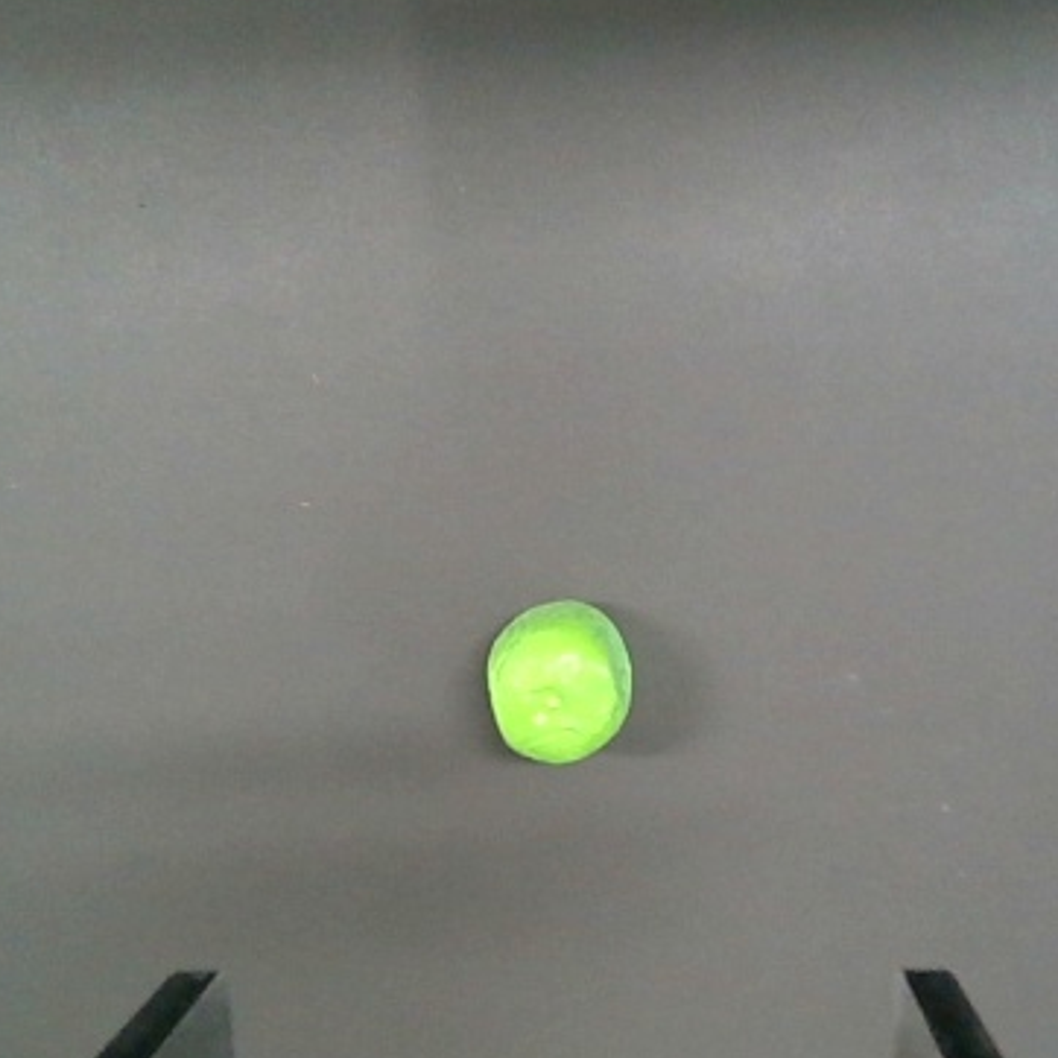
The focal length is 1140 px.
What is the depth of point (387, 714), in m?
0.596
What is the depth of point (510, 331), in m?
0.556
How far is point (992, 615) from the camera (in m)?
0.573
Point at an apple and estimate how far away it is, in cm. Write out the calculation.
Pixel: (556, 679)
Endpoints: (559, 600), (559, 764)
Apparent size = 764 - 600 = 164 px
Physical size ~ 7.9 cm
Distance = focal length * physical size / apparent size = 1140 * 7.9 / 164 = 54.9 cm
